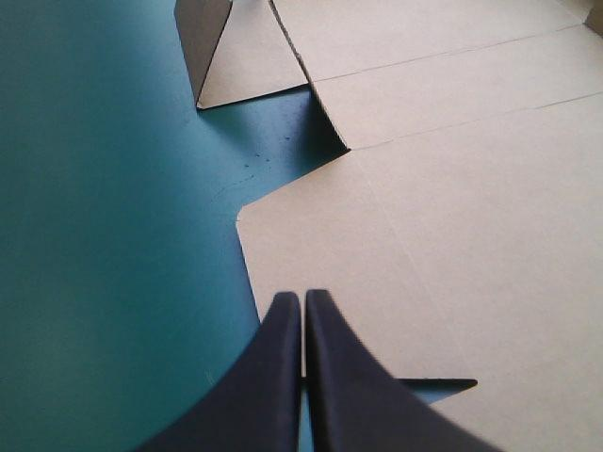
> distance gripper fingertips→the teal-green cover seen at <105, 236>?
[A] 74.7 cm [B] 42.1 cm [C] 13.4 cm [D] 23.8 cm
[D]
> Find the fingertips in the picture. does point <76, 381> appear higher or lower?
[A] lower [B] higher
[A]
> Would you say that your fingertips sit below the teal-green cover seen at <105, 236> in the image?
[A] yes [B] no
[A]
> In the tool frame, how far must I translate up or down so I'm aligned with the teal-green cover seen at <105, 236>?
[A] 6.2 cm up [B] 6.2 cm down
[B]
